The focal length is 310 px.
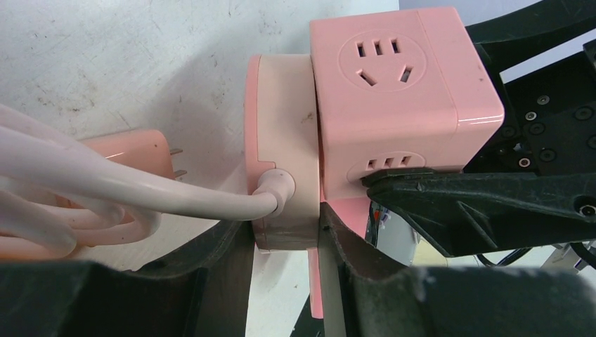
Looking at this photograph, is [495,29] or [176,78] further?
[176,78]

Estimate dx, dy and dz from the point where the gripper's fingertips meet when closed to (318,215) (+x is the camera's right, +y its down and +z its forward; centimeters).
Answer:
(1.4, 0.0, -2.8)

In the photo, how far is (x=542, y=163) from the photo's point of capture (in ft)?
0.489

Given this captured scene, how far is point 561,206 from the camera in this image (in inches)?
4.53

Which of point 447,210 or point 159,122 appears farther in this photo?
point 159,122

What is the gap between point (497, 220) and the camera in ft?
0.482

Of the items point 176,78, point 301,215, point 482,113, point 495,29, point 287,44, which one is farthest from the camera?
point 287,44

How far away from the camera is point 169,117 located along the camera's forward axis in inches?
6.81

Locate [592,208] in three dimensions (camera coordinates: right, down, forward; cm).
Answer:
(11.3, 1.4, 11.5)

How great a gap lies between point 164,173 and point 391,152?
106 millimetres

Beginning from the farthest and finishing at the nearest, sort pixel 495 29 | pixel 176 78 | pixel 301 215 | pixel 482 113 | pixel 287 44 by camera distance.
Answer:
pixel 287 44 → pixel 176 78 → pixel 495 29 → pixel 301 215 → pixel 482 113

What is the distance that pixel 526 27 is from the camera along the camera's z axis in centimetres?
14.7

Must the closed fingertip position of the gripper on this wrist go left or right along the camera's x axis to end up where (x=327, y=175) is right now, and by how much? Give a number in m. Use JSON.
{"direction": "right", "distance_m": 0.018}

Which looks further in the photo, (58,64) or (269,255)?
(269,255)

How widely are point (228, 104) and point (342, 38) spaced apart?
11.5cm

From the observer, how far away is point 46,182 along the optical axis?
0.056m

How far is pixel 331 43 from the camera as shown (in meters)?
0.115

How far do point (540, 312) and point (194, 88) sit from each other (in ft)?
0.621

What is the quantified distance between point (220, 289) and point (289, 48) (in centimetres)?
22.8

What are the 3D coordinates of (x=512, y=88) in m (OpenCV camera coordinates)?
(0.124, -0.049, 0.173)

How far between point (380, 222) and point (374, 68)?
47.4 cm

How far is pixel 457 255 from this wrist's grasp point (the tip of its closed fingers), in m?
0.095

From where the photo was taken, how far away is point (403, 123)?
9.9 cm

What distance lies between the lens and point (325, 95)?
105 mm

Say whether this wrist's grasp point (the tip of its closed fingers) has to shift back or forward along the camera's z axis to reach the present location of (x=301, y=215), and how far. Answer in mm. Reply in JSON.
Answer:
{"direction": "back", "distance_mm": 29}

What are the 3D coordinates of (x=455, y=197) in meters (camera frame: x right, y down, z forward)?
(0.064, 0.010, 0.121)

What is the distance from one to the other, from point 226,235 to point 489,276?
8.0 cm
